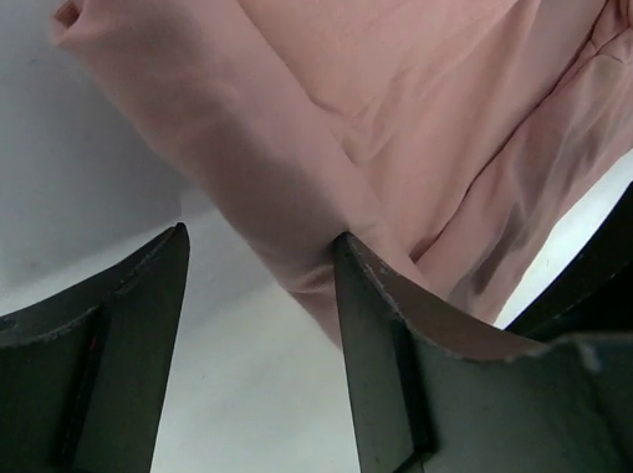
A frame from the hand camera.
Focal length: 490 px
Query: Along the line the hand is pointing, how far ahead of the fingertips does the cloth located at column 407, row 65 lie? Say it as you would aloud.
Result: Seven centimetres
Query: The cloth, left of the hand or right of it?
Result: Right
